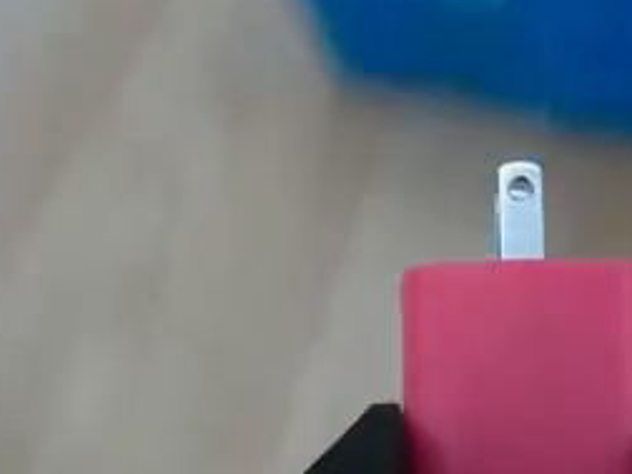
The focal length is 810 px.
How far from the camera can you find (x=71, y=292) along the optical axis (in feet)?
0.791

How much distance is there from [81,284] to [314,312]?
6.7cm

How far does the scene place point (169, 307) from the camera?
23.4 centimetres

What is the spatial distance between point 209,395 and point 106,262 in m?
0.055

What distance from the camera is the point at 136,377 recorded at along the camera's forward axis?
22.3cm

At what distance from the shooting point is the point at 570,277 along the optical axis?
9.7 cm

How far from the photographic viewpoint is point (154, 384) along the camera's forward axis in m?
0.221

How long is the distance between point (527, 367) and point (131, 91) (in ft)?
0.711

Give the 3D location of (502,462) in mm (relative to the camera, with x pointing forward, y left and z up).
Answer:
(93, -22, -27)

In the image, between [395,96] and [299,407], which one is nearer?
[299,407]

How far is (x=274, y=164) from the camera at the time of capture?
259 mm

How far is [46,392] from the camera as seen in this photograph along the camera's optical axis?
0.224 meters

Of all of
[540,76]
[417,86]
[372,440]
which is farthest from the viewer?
[417,86]

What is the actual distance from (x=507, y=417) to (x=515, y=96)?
0.174m

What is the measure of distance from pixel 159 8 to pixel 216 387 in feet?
0.502

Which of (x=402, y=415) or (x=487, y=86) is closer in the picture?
(x=402, y=415)

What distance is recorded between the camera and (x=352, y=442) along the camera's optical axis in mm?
93

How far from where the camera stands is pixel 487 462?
9.3 cm

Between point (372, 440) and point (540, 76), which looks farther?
point (540, 76)

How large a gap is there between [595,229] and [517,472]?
0.502ft

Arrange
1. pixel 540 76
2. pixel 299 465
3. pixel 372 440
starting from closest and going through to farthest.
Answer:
pixel 372 440
pixel 299 465
pixel 540 76

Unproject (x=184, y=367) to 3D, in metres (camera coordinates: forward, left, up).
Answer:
(0.223, 0.034, -0.035)

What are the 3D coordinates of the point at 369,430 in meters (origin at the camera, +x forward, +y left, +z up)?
(0.096, -0.007, -0.023)
